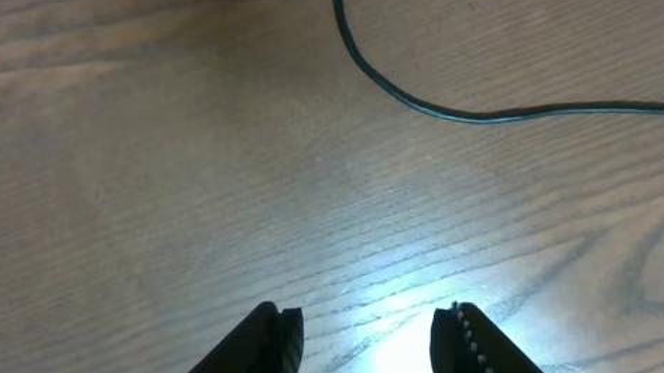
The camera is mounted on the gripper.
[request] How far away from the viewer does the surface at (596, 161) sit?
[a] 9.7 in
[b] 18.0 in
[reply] [a]
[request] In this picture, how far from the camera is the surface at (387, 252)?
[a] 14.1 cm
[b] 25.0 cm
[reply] [b]
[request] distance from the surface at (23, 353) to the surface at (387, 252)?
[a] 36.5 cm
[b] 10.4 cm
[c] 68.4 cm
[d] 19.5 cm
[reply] [d]
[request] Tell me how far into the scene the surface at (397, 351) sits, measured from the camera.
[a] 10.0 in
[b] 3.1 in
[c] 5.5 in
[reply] [a]
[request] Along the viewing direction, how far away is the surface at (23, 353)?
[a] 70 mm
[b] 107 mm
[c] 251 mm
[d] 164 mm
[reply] [c]
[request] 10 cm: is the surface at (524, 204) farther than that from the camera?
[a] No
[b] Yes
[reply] [b]
